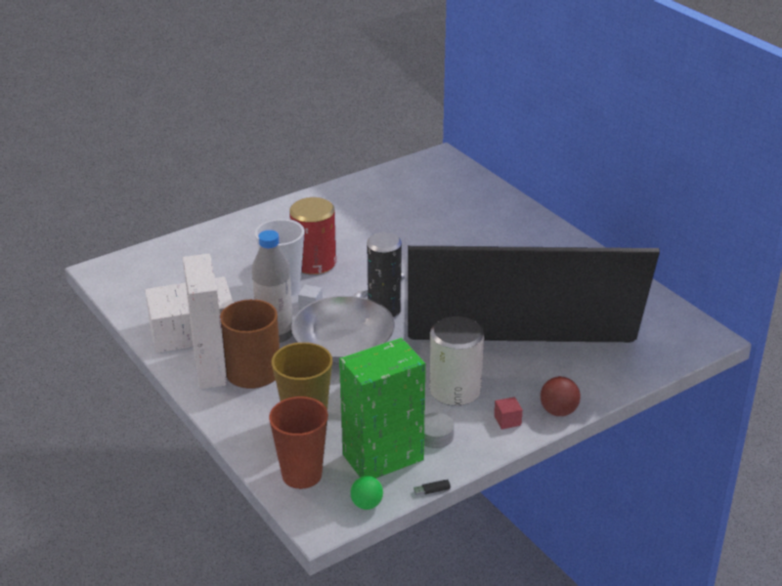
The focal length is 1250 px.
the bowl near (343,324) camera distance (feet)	6.4
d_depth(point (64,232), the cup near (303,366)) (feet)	6.4
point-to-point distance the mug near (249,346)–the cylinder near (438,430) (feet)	1.0
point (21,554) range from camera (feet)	8.7
